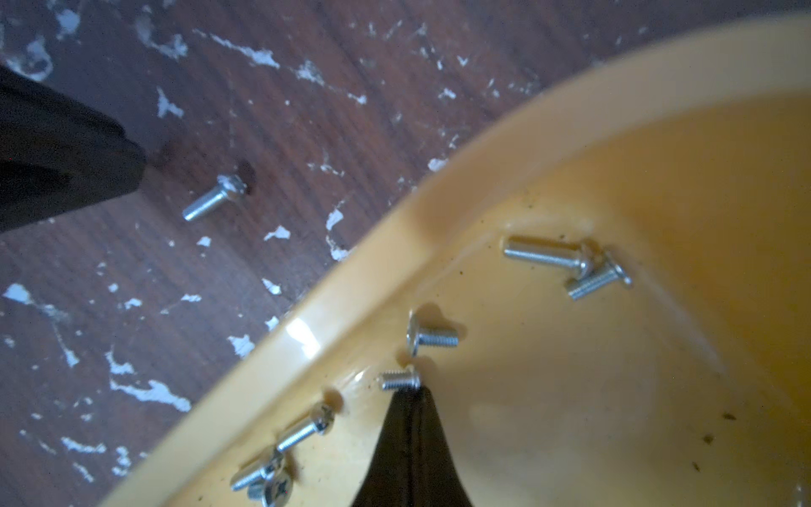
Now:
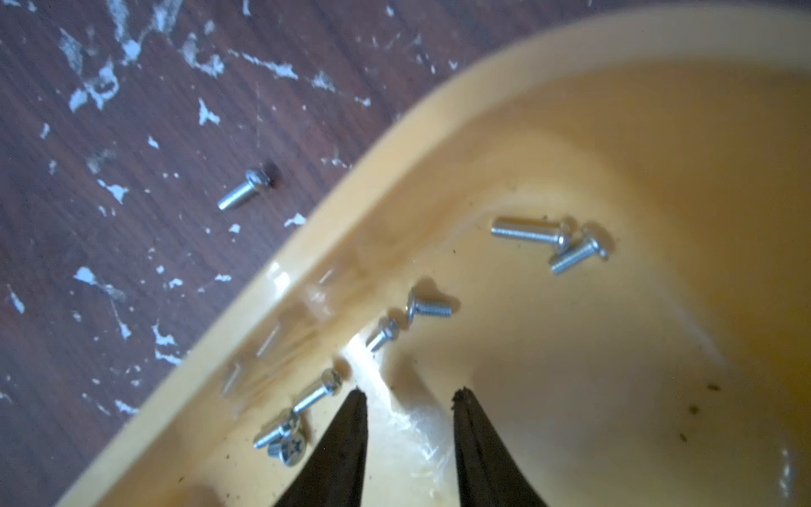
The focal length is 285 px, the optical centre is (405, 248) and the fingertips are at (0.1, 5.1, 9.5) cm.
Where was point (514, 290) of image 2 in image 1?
[526, 315]
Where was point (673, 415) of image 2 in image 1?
[685, 444]
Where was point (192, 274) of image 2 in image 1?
[153, 294]
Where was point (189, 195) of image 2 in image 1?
[147, 201]
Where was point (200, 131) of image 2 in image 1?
[158, 125]
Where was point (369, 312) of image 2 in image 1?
[364, 340]
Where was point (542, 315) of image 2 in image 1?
[555, 342]
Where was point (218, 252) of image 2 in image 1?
[185, 269]
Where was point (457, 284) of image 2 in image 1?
[463, 308]
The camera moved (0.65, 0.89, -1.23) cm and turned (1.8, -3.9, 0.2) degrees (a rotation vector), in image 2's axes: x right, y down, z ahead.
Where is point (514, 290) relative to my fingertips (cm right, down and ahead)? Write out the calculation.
Match in image 1: (526, 315)
Lens distortion: small
With the camera's turn undone = (526, 315) rotated by (-1.8, 3.9, -0.2) degrees = (551, 326)
Parallax in x = 551 − 514 = 37 px
Pixels from centre = 551 − 405 = 146 px
Depth = (focal length × move right − pixels from centre × move ahead) ÷ parallax = (285 × 0.65 − 146 × (-1.23)) ÷ 37 = (185.25 − (-179.58)) ÷ 37 = 364.83 ÷ 37 = 9.9 cm
Right of the camera ≈ 3.8 cm
Down from the camera ≈ 1.3 cm
From the fingertips = (right, down, depth) − fingertips = (3.8, 1.3, 9.9) − (0.1, 5.1, 9.5) = (3.7, -3.8, 0.4) cm
If I closed now, would that point be between the fingertips? no
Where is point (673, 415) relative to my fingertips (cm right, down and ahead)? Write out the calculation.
Match in image 1: (685, 444)
Lens distortion: small
With the camera's turn undone = (685, 444) rotated by (-1.8, 3.9, -0.2) degrees = (734, 472)
Parallax in x = 734 − 673 = 61 px
Pixels from centre = 734 − 405 = 329 px
Depth = (focal length × move right − pixels from centre × move ahead) ÷ parallax = (285 × 0.65 − 329 × (-1.23)) ÷ 61 = (185.25 − (-404.67)) ÷ 61 = 589.92 ÷ 61 = 9.7 cm
Right of the camera ≈ 9.1 cm
Down from the camera ≈ 5.3 cm
From the fingertips = (right, down, depth) − fingertips = (9.1, 5.3, 9.7) − (0.1, 5.1, 9.5) = (9.0, 0.2, 0.2) cm
If I closed now, would that point be between the fingertips? no
